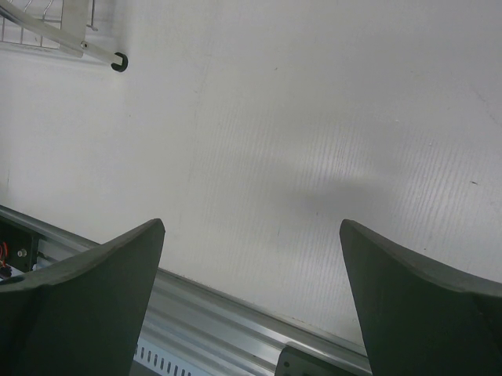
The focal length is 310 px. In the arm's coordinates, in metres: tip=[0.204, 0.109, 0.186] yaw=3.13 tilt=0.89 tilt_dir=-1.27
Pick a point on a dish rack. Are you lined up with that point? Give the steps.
Dish rack: pixel (39, 25)
Going straight down, the gripper lands at: (312, 201)
Offset right in the image: about -0.242 m
Offset up in the image: about 0.171 m
Image right, in the arm's axes = (cos(yaw), sin(yaw)) = (cos(3.13), sin(3.13)) = (-1.000, 0.012)
Image up, in the arm's axes = (-sin(yaw), cos(yaw)) = (-0.012, -1.000)
Move = offset right * image right + offset up * image up = -0.242 * (-1.000, 0.012) + 0.171 * (-0.012, -1.000) = (0.240, -0.174) m
Goal = tip + move = (0.204, 0.109) + (0.240, -0.174) = (0.444, -0.065) m
Distance to move = sqrt(0.240^2 + (-0.174)^2) = 0.296 m
Lined up (within 0.02 m)? 0.296 >= 0.02, so no
